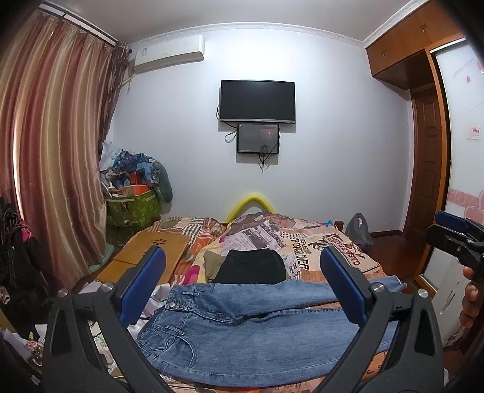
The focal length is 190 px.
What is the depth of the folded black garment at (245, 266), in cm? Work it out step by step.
Physical size ≈ 23.6 cm
Edge pixels: (220, 266), (285, 266)
Size in pixels = 285 - 220 = 65 px
Depth = focal length * physical size / size in pixels = 190 * 23.6 / 65 = 69.0 cm
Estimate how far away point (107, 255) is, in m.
1.376
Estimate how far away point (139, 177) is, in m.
1.605
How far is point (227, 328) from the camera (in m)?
0.363
